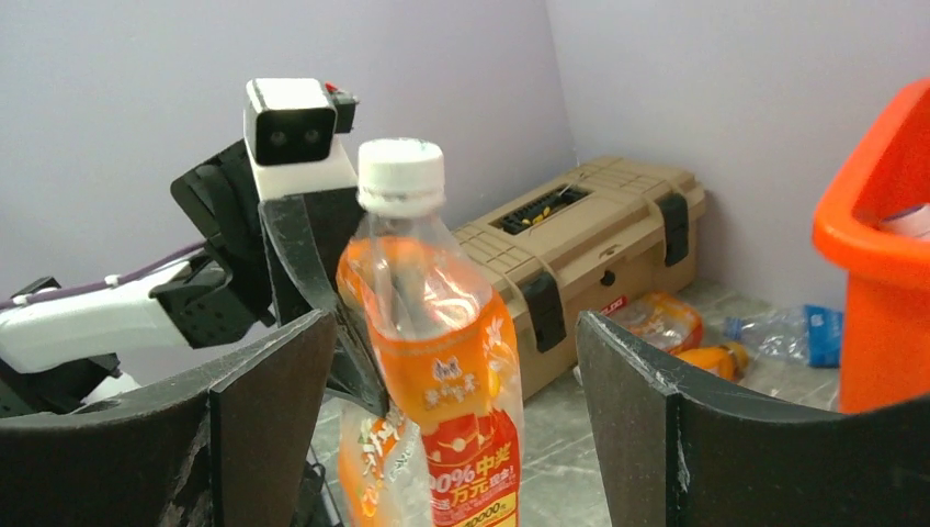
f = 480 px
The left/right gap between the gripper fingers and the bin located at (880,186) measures 279 millimeters to the right.
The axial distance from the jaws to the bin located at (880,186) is 163 millimeters.
